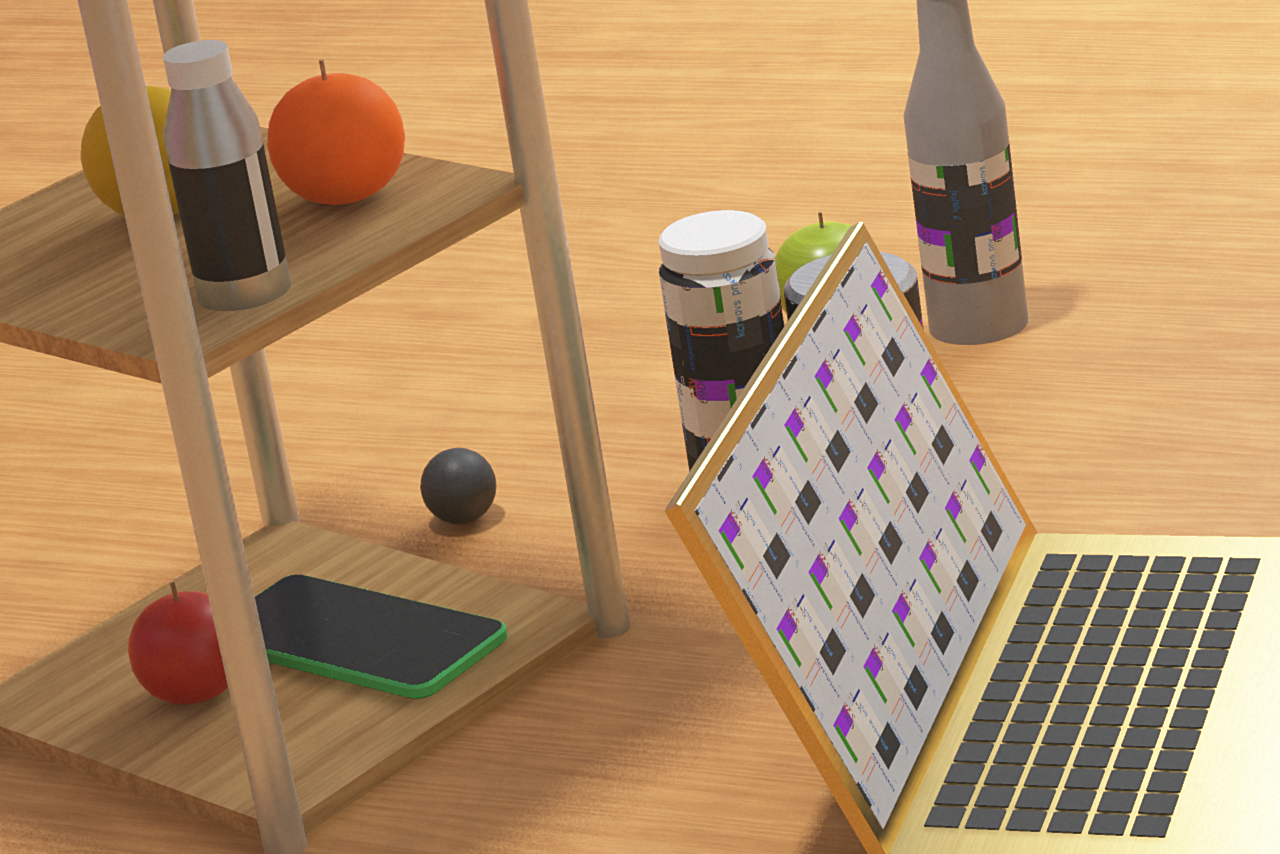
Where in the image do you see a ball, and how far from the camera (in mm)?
(458, 485), 2004 mm

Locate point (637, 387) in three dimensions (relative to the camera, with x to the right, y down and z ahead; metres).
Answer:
(-0.002, -0.024, 2.165)

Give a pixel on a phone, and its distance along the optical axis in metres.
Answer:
[371,636], 1.880 metres

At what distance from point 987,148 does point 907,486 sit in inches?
14.98

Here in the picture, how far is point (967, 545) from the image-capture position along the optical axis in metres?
1.816

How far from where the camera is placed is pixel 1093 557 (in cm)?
185.8

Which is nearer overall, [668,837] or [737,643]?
[668,837]

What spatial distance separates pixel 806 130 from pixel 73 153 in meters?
0.568

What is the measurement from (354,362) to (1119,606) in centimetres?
63.1

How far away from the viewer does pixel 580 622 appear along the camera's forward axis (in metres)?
1.879

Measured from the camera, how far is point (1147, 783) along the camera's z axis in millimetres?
1654

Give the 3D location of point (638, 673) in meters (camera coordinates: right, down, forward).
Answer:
(-0.001, 0.126, 1.843)

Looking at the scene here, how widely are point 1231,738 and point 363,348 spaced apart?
0.774 meters

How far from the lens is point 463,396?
2.190 metres

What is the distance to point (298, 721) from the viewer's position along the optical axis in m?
1.826

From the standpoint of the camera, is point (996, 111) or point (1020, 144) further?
point (1020, 144)

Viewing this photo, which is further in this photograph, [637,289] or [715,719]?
[637,289]

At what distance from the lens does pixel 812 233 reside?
2.178 meters

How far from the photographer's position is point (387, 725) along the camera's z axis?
1809 mm
